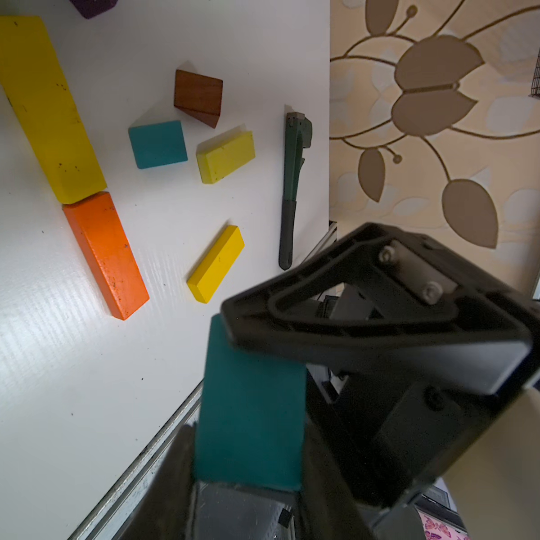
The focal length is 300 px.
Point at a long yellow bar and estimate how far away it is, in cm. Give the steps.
Position in the image: (12, 38)
Edges: (16, 115), (69, 91)
Apparent size = √((69 - 16)² + (115 - 91)²) = 58 px
True size ≈ 3.1 cm
Depth = focal length · true size / apparent size = 300 · 3.1 / 58 = 16.0 cm
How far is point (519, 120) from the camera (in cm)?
51.3
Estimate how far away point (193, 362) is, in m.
0.341
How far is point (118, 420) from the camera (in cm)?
26.3
